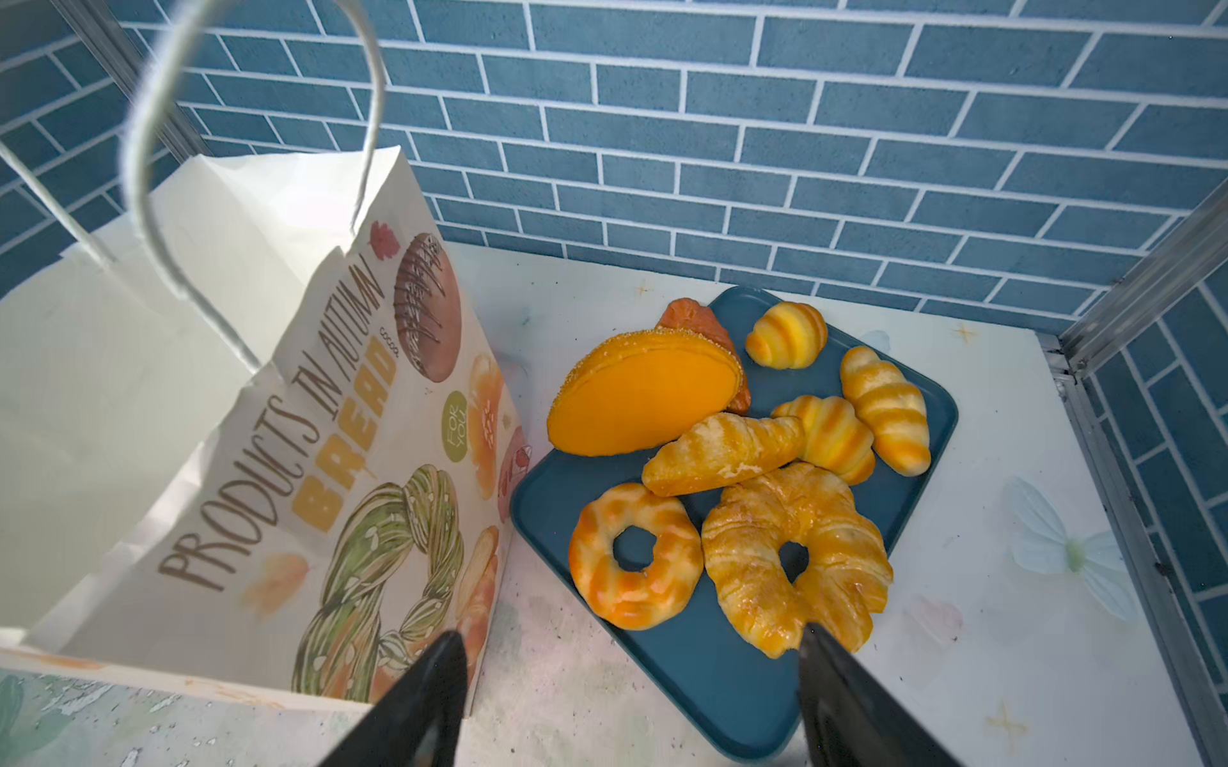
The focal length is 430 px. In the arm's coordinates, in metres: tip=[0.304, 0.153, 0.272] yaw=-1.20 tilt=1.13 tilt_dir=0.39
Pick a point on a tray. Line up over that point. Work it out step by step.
Tray: at (704, 672)
Where the gripper would land: (638, 728)
Gap right in the image ≈ 0.050 m
Gap up in the image ≈ 0.031 m
Image right, in the arm's axes = (cos(yaw), sin(yaw)) = (cos(-1.20), sin(-1.20)) = (0.362, -0.932)
Image up, in the arm's axes = (-sin(yaw), cos(yaw)) = (0.932, 0.362)
Move = gap right × image right + gap up × image up = 0.050 × (0.362, -0.932) + 0.031 × (0.932, 0.362) = (0.047, -0.035) m
Target = tip + move = (0.304, 0.153) + (0.047, -0.035) = (0.351, 0.118) m
Distance to move = √(0.047² + (-0.035)²) = 0.059 m
Lined up to begin with (within 0.02 m)? 0.059 ≥ 0.02, so no
